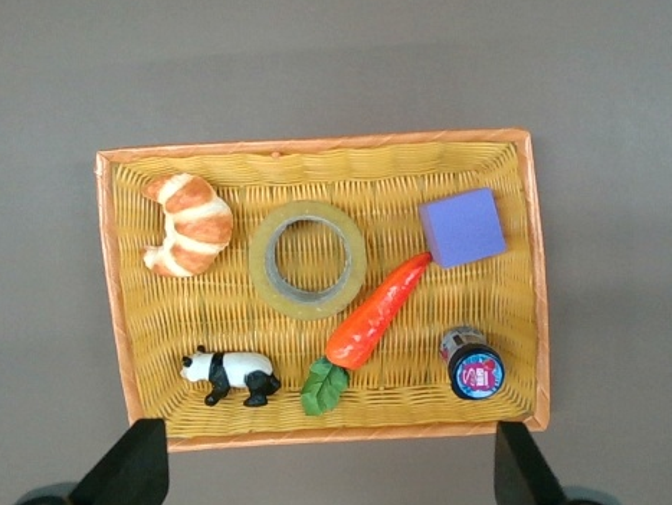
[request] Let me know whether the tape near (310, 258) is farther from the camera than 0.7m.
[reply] no
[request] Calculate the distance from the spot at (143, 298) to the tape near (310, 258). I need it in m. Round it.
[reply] 0.17m
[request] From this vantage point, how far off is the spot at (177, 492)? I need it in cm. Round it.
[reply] 60cm
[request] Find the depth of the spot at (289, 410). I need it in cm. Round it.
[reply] 56cm
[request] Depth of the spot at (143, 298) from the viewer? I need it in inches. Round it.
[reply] 22in
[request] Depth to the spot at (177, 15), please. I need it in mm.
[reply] 556mm
